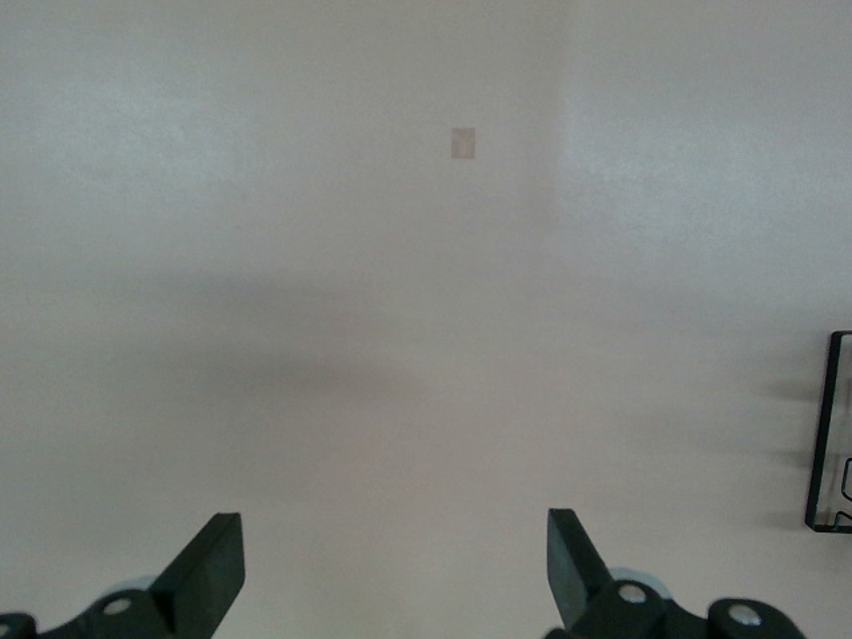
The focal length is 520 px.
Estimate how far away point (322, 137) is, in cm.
52.6
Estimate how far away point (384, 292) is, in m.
0.552
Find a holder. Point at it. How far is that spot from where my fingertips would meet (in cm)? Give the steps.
Where the fingertips would meet: pixel (397, 520), depth ≈ 16.4 cm
Holder: pixel (828, 439), depth ≈ 55.2 cm
Ahead = object depth - fingertip depth = 55.2 - 16.4 = 38.8 cm
Right of the fingertips ≈ 44.1 cm
Down from the fingertips ≈ 6.2 cm
Total distance = √(ahead² + right² + down²) = √(38.8² + 44.1² + 6.2²) = 59.1 cm
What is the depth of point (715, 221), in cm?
51.9
